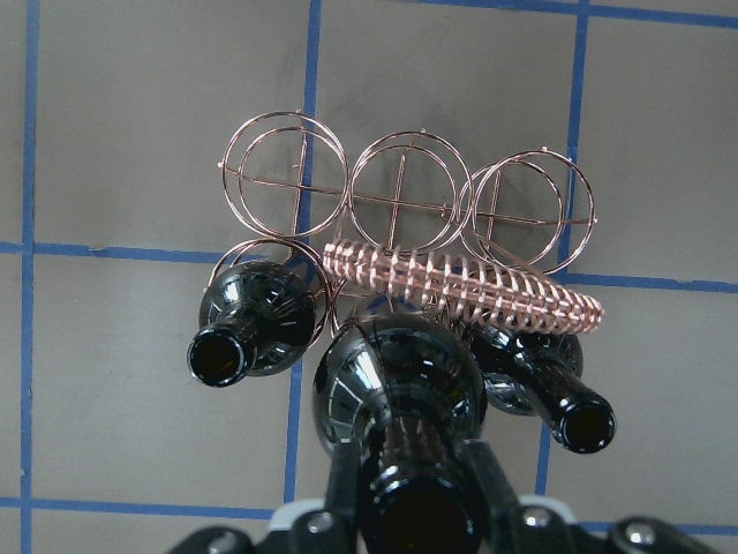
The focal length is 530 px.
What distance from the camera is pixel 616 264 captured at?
1.609 feet

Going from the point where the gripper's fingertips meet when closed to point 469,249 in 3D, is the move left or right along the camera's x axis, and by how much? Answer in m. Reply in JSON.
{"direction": "right", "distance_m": 0.073}

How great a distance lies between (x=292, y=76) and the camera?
0.466 metres

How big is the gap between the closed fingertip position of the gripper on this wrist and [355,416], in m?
0.040

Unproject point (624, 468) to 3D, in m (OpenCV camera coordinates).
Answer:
(0.237, 0.186, 0.508)

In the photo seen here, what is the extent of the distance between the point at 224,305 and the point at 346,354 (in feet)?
0.418

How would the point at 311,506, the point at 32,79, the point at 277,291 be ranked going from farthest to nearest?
the point at 32,79 → the point at 277,291 → the point at 311,506

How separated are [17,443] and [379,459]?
19.40 inches

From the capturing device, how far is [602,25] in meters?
0.471

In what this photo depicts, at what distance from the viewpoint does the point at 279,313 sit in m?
0.303

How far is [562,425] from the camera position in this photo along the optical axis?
0.243m

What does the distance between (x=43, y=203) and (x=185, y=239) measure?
0.418ft

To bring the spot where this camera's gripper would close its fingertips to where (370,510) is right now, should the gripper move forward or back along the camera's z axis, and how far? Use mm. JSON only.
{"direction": "back", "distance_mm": 38}

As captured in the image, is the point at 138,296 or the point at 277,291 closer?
the point at 277,291

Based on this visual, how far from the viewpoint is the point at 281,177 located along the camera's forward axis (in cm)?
47.4

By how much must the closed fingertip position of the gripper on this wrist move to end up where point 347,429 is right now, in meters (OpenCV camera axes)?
(-0.021, -0.002, 0.039)

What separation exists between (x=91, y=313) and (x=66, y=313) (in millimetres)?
23

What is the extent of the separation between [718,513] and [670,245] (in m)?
0.268

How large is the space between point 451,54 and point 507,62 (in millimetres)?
51

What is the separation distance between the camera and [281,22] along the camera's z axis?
0.462 meters

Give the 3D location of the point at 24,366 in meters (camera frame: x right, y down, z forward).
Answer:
(-0.319, 0.084, 0.481)

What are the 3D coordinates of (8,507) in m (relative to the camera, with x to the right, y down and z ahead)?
(-0.343, 0.218, 0.492)

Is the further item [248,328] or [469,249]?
[469,249]

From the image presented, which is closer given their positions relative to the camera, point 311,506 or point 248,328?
point 311,506

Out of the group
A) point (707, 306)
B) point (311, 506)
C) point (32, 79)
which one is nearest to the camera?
point (311, 506)

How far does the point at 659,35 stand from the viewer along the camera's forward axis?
0.473m

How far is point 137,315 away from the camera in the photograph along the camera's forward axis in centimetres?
48.0
